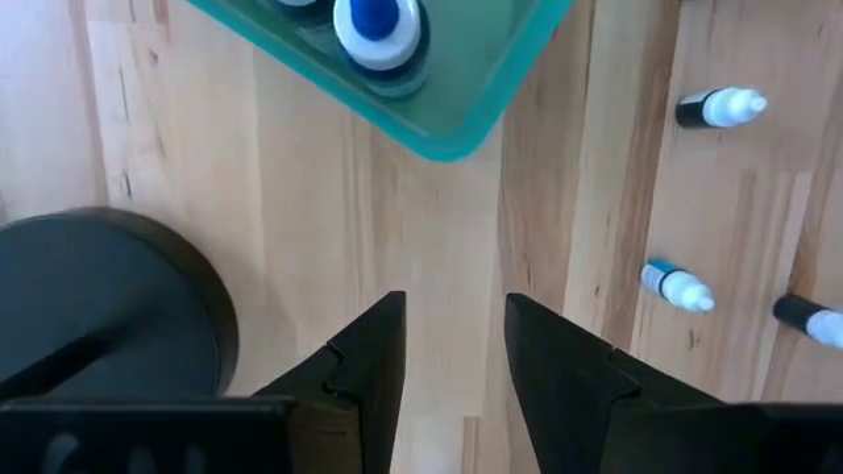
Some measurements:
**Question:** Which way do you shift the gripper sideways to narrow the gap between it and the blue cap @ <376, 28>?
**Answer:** left

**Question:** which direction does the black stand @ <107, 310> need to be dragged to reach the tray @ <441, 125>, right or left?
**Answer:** right

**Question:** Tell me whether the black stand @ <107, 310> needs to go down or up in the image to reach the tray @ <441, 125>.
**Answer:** up

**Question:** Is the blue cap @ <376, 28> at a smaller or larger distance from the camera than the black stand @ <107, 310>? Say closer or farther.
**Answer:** closer

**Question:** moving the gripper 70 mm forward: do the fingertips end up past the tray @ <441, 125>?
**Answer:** no

